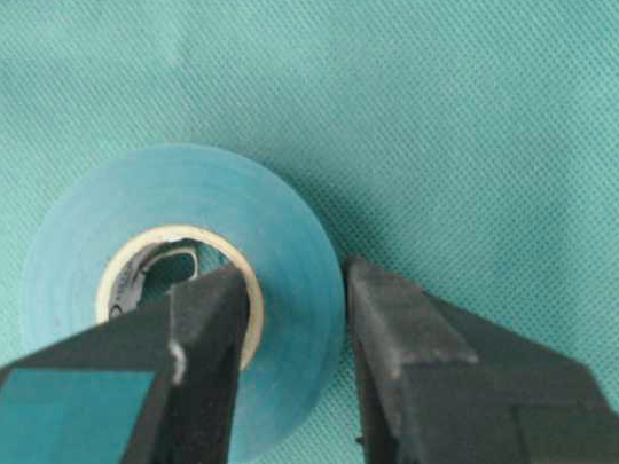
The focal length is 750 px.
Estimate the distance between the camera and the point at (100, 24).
about 17.8 cm
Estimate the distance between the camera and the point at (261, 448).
about 14.5 cm
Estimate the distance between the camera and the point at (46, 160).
about 18.0 cm
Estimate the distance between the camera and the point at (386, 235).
about 17.0 cm
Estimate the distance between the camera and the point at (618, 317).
about 16.4 cm
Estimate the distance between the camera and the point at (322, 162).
about 17.2 cm
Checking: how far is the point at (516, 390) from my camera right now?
about 8.3 cm
